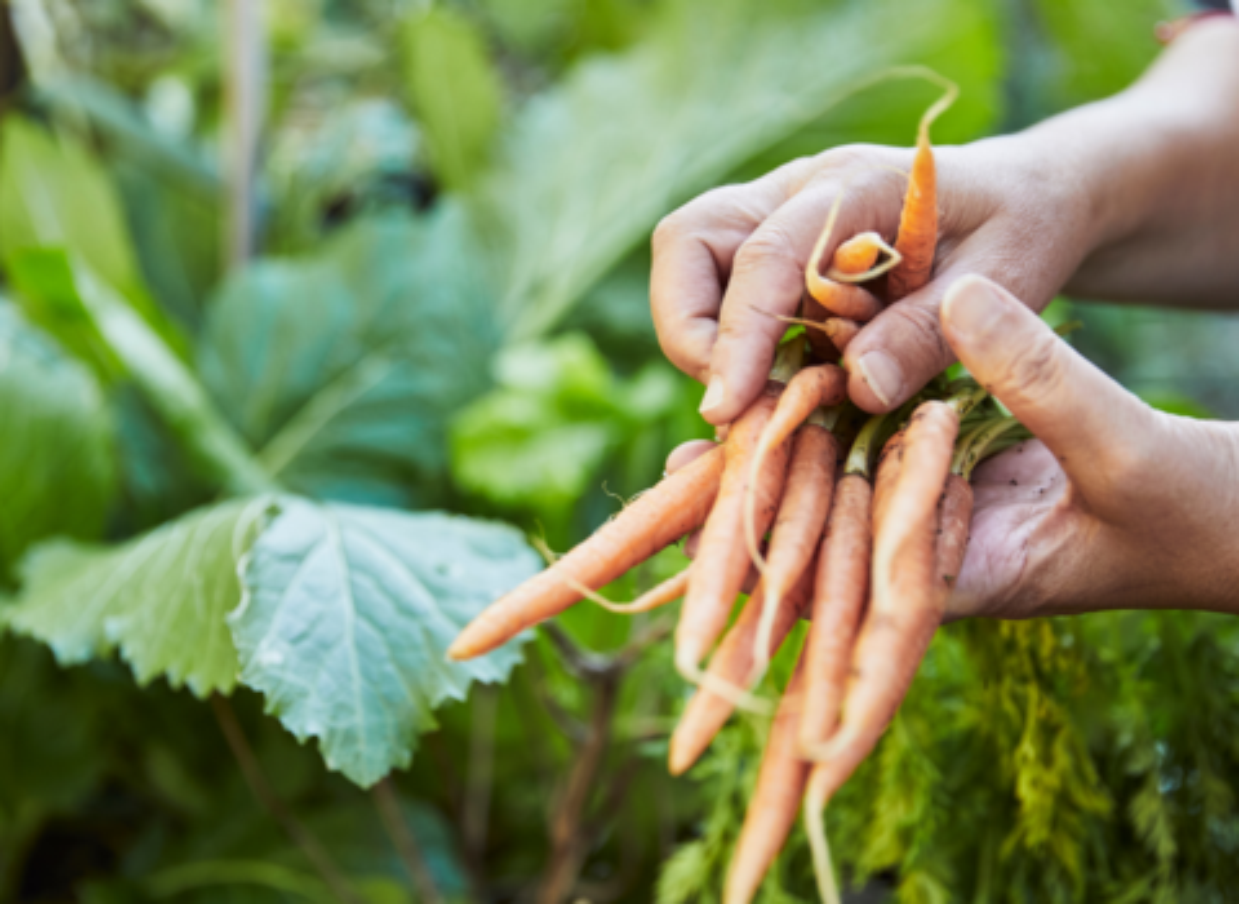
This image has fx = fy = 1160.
The camera sees the curved carrot at pixel column 896, row 595 at a depth of 27.3 cm.
From where the picture was taken, the large green leaf at pixel column 370, row 623 is about 36.9 cm away.
From where the picture was taken, the spot at pixel column 811, row 523 is about 29.5 cm away.
By my estimate, the spot at pixel column 798, row 541 is 29.1 cm from the camera.
Measured in 3D, the distance from the large green leaf at pixel column 370, row 623 to the curved carrot at pixel column 896, row 595 is 17.4 cm.
The distance between the lens and the spot at pixel column 899, row 760 is 36.8 cm.
